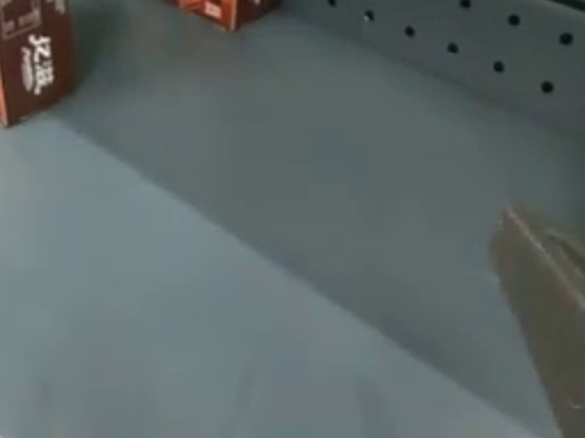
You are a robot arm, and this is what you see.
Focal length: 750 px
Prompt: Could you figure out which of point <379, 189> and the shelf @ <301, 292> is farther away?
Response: point <379, 189>

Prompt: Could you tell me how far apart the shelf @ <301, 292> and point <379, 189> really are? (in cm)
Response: 6.4 centimetres

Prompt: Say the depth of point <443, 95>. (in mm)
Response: 363 millimetres

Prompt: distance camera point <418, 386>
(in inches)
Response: 9.9 inches

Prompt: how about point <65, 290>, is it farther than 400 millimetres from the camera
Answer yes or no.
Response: no

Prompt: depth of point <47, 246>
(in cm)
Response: 27.0 centimetres

